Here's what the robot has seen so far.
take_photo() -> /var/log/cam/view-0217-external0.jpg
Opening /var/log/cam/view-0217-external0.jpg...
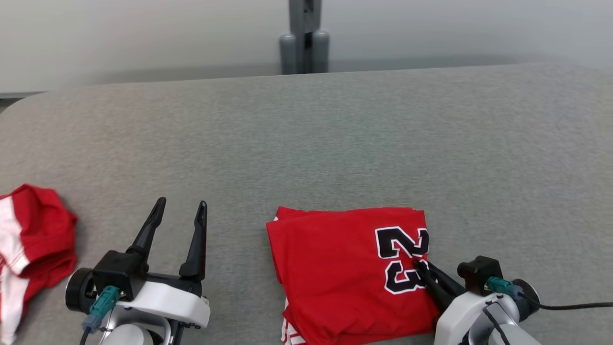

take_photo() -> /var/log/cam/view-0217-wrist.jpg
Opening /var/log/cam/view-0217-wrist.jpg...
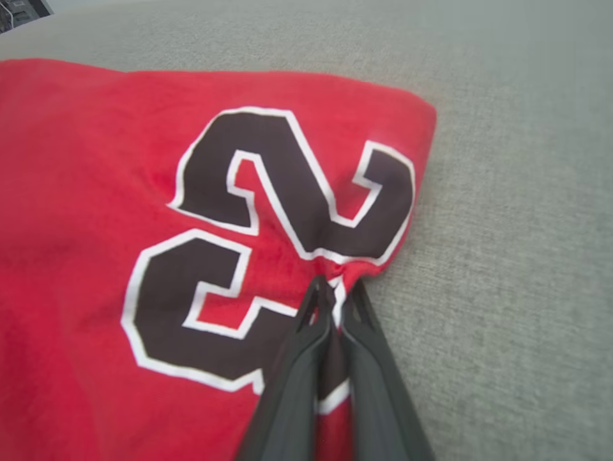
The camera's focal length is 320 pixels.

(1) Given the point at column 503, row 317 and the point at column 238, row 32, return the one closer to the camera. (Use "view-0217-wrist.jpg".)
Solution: the point at column 503, row 317
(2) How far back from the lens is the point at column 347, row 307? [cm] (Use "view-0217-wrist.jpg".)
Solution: 7.9 centimeters
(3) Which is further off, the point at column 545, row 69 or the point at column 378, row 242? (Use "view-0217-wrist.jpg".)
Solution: the point at column 545, row 69
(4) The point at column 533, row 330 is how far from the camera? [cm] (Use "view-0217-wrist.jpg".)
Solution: 8.3 centimeters
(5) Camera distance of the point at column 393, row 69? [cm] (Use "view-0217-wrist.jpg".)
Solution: 18.1 centimeters
